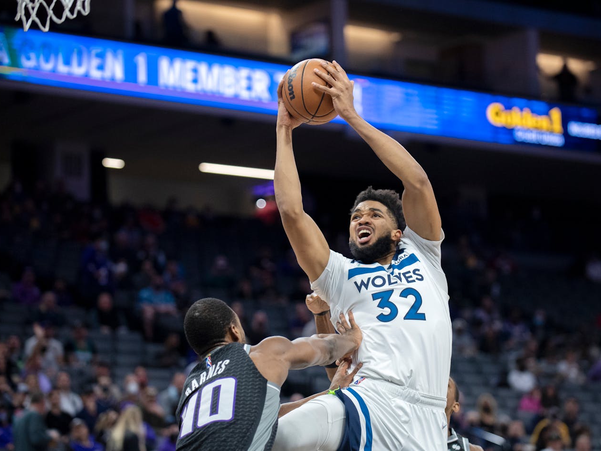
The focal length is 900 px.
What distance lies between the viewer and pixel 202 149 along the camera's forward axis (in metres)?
21.5

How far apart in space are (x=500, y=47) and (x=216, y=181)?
8522 mm

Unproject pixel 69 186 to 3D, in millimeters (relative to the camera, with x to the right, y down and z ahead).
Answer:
(-5103, -861, 19848)

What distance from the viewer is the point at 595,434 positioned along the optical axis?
1493 centimetres

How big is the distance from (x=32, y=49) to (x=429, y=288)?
1262 cm

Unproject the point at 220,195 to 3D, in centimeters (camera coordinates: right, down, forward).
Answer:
(-229, -86, 2577)

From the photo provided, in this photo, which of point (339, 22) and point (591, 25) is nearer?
point (339, 22)

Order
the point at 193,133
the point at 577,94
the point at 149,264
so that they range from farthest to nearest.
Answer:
the point at 577,94 > the point at 193,133 > the point at 149,264

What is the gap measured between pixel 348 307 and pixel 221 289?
11442mm

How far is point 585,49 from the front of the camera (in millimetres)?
26150

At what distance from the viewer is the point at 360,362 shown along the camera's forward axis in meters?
4.76

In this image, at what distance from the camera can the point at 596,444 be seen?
14.4 metres

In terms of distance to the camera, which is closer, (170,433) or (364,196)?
(364,196)

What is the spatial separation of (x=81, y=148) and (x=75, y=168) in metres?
0.49

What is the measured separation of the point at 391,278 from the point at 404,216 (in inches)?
16.6

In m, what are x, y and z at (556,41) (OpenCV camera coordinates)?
(7.22, -5.20, 25.32)

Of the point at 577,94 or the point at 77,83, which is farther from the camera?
the point at 577,94

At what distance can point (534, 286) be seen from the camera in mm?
21246

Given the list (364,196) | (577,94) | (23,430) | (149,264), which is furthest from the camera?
(577,94)

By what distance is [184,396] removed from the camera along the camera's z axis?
4.25 m

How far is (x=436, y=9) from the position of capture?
22.4 meters

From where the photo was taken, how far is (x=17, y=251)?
50.0 feet

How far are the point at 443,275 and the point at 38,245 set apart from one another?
11861mm
